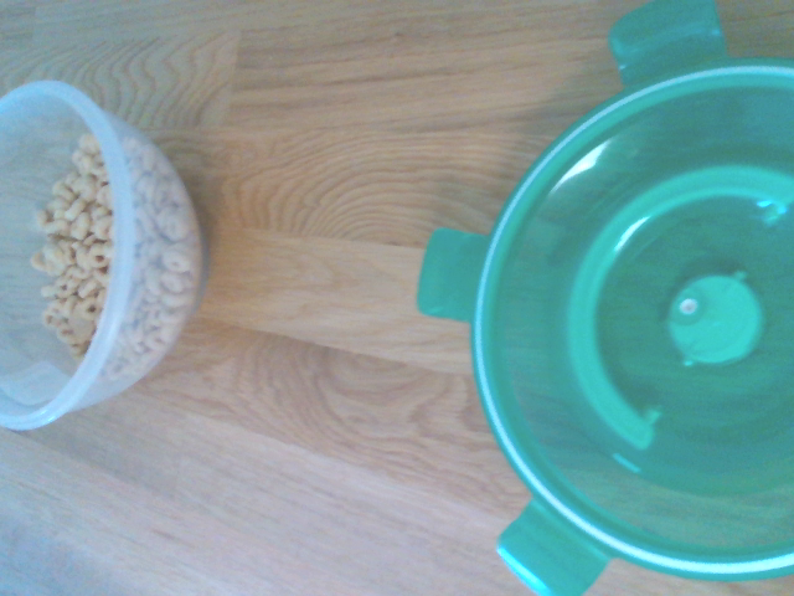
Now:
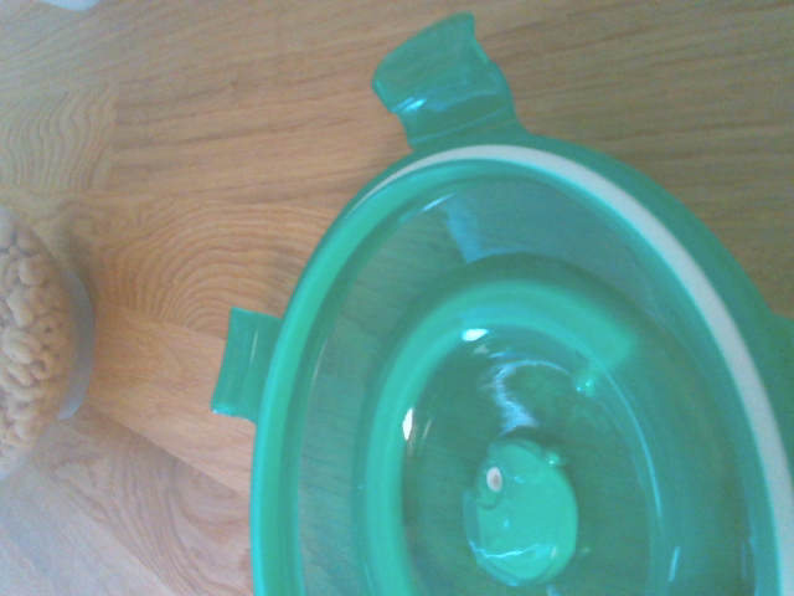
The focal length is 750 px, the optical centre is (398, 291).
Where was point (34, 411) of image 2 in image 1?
[180, 316]
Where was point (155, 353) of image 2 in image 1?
[298, 263]
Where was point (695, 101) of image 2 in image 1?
out of view
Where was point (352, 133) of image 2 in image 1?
[538, 75]
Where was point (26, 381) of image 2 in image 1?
[179, 288]
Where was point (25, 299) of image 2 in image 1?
[179, 216]
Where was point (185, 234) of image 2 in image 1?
[335, 160]
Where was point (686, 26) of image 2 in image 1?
out of view
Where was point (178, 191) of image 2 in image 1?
[325, 125]
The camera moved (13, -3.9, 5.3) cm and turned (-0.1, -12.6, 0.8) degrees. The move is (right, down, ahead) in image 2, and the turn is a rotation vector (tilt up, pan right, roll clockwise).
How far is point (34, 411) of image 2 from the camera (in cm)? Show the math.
Same point in image 1: (180, 316)
Lens distortion: small
With the camera's turn undone = (180, 316) rotated by (0.1, 12.6, -0.8) degrees = (351, 316)
Disparity in x = 351 - 34 = 317 px
Pixels from centre = 351 - 398 = -47 px
Depth = (focal length * move right - pixels from centre * move ahead) / disparity = (750 * 13 - (-47) * 5.3) / 317 = (9750 - (-249.1)) / 317 = 9999.1 / 317 = 31.5 cm
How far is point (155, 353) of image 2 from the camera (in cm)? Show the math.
Same point in image 1: (298, 263)
Lens distortion: small
With the camera's turn undone = (298, 263) rotated by (0.1, 12.6, -0.8) degrees = (463, 262)
Disparity in x = 463 - 155 = 308 px
Pixels from centre = 463 - 398 = 65 px
Depth = (focal length * move right - pixels from centre * move ahead) / disparity = (750 * 13 - 65 * 5.3) / 308 = (9750 - 344.5) / 308 = 9405.5 / 308 = 30.5 cm
